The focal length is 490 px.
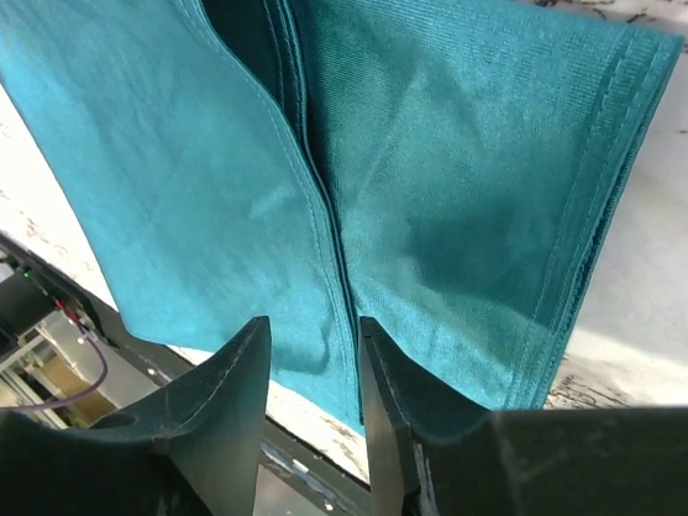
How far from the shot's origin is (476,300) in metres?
0.151

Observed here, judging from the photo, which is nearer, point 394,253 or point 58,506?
point 58,506

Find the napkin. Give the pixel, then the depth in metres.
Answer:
(453, 151), 0.121 metres

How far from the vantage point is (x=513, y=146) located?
110mm

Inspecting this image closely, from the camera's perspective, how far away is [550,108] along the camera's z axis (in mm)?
98

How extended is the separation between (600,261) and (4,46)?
10.54 inches

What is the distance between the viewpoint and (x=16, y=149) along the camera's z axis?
1.108ft

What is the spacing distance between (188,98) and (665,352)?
6.63 inches

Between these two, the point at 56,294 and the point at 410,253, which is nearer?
the point at 410,253

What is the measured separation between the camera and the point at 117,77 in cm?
19.2

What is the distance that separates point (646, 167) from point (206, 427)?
0.097 metres

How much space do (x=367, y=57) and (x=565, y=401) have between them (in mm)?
123

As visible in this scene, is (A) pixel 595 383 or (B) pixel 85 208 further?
(B) pixel 85 208

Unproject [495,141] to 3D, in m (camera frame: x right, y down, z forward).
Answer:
(0.035, -0.027, 0.112)

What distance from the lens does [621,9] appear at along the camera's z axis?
0.085 metres

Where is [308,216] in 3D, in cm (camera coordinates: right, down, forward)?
(-1.3, -1.5, 17.5)

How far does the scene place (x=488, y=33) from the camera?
96 millimetres

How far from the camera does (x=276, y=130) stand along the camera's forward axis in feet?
0.499
